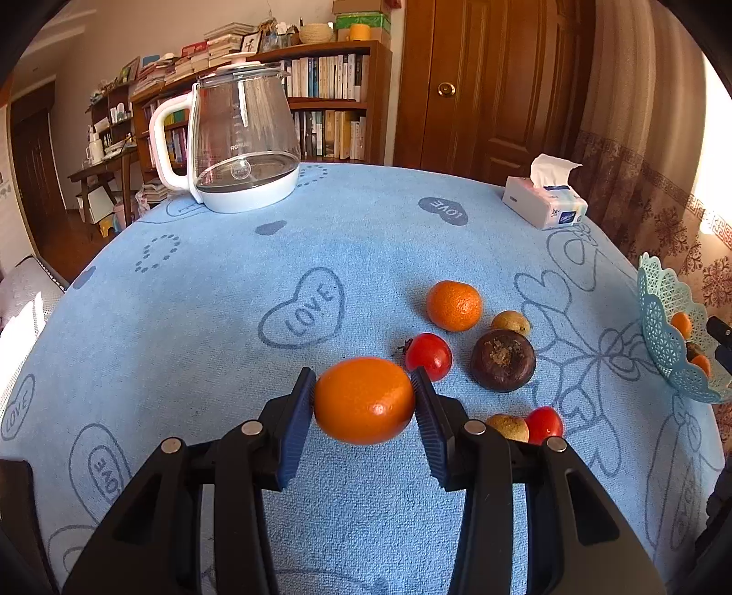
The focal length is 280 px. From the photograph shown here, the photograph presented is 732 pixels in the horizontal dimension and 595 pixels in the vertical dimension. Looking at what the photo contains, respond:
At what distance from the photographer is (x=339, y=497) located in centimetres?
11.3

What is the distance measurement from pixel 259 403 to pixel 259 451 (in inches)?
3.34

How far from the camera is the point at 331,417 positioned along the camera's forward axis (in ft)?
0.319

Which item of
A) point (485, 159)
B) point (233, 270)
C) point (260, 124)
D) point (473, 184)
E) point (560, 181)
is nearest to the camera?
point (233, 270)

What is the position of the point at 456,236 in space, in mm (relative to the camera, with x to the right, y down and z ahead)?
(100, -70, 286)

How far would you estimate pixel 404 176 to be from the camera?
41.1cm

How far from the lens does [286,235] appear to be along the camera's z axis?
0.266m

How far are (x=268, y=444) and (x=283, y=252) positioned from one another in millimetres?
200

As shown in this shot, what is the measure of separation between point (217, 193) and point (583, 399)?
0.418 meters

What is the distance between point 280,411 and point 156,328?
157 mm

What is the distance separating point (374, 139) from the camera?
0.992m

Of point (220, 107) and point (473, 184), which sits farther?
point (473, 184)

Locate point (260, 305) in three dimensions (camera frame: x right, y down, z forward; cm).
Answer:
(-7.6, 0.3, 20.0)

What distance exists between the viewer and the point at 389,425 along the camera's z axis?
0.316 feet

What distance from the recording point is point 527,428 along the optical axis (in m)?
0.122

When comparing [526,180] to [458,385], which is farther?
[526,180]

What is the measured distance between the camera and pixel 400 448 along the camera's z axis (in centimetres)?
13.4
